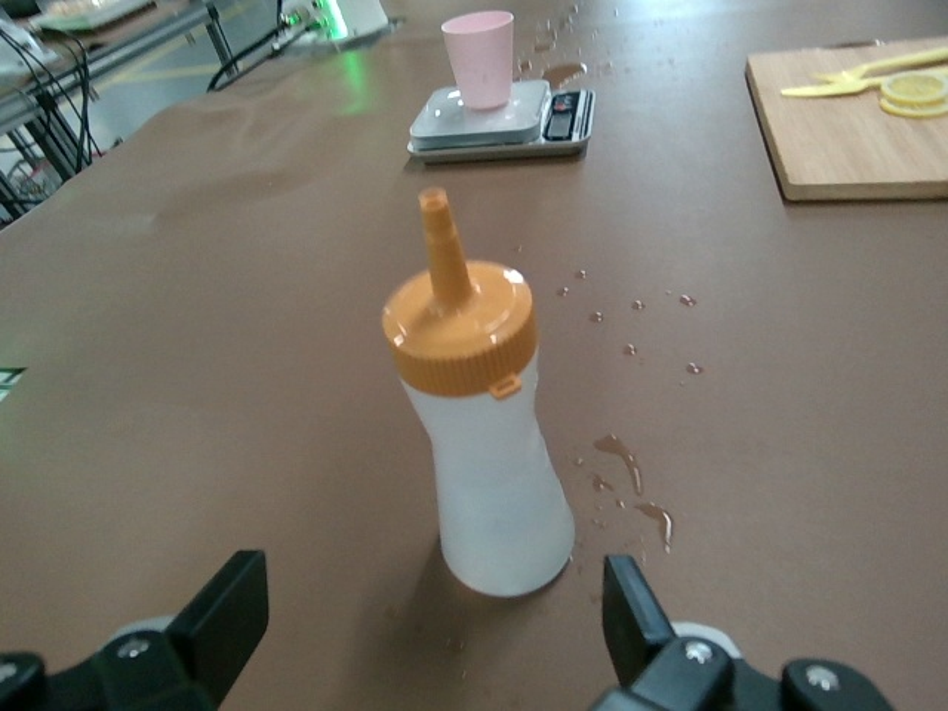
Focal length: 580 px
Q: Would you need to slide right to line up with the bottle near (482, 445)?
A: yep
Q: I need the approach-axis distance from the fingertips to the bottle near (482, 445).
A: The along-axis distance from the fingertips to the bottle near (482, 445) works out to 4.8 cm.
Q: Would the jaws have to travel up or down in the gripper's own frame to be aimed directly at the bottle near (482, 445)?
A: In the gripper's own frame, the vertical direction toward the bottle near (482, 445) is up.
